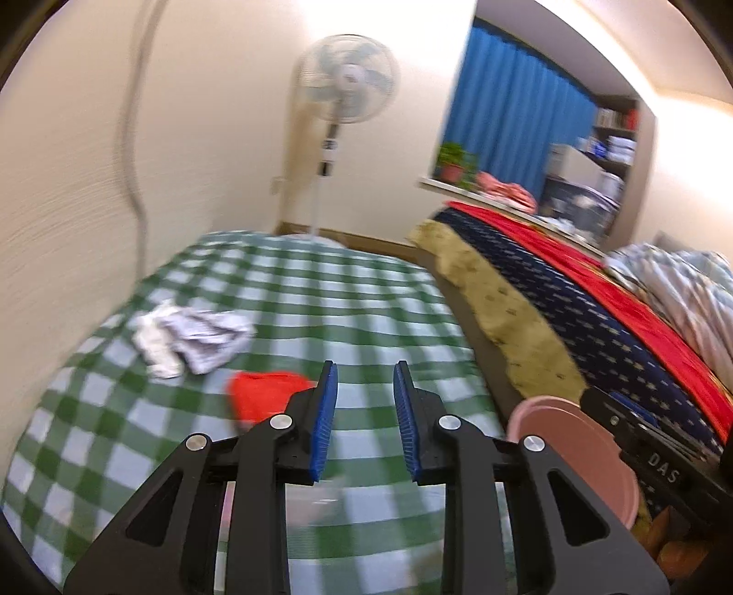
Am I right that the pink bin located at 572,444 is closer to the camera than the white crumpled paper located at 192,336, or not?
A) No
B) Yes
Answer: A)
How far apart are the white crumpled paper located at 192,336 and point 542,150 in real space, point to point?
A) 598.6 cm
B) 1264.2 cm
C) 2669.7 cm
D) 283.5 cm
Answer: D)
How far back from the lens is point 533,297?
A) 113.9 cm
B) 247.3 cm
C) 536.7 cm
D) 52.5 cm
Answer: D)
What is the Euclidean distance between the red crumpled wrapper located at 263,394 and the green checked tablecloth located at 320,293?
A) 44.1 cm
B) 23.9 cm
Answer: B)
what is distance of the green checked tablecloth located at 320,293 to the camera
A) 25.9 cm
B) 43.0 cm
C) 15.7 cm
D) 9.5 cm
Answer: B)
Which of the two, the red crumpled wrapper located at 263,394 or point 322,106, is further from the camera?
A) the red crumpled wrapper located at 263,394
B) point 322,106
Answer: B)
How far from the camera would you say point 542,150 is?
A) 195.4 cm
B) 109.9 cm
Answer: A)
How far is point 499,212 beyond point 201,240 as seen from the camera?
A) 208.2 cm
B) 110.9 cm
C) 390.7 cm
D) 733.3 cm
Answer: B)
